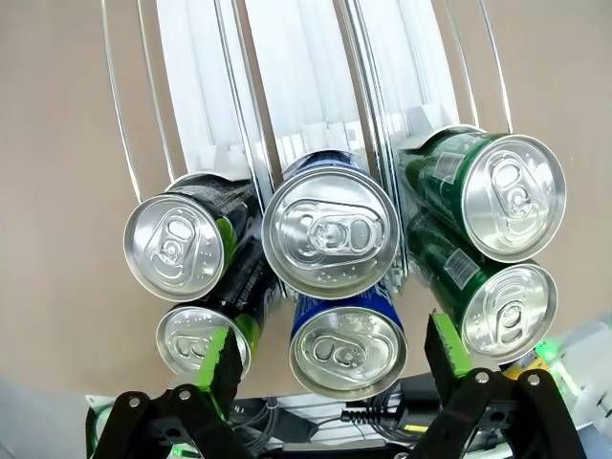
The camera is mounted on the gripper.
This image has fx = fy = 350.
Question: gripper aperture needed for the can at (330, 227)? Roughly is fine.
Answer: Just about 50 mm.

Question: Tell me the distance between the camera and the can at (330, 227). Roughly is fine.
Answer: 125 mm.

